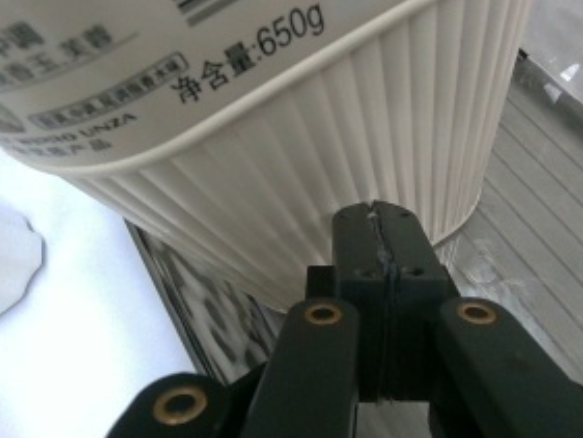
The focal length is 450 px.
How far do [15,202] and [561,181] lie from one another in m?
0.239

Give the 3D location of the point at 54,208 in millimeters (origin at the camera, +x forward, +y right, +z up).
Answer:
(216, -108, 5)

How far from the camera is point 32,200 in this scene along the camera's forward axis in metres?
0.222

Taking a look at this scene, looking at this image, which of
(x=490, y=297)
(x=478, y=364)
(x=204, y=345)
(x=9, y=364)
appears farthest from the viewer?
(x=9, y=364)

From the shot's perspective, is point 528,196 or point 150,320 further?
point 150,320

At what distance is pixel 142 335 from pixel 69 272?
0.047 m

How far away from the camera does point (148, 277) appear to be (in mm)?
191

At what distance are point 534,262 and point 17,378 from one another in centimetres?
20.4

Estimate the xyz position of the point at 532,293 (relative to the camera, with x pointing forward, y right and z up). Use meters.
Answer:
(0.147, 0.082, -0.026)

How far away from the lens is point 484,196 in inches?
6.41

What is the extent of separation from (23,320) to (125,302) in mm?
47

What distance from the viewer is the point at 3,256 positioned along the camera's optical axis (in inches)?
7.45

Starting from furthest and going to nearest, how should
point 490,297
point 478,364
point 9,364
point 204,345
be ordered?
point 9,364, point 204,345, point 490,297, point 478,364

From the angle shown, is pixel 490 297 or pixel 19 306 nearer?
pixel 490 297

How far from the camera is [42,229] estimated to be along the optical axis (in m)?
0.214

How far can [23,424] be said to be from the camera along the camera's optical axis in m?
0.183

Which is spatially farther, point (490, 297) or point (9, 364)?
point (9, 364)

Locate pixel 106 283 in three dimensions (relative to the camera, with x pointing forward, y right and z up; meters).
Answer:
(0.195, -0.076, -0.027)

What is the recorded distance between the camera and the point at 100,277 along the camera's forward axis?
197mm

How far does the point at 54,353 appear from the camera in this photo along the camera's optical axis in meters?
0.190

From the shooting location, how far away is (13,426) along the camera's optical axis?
0.603 ft

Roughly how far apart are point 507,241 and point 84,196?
0.600ft
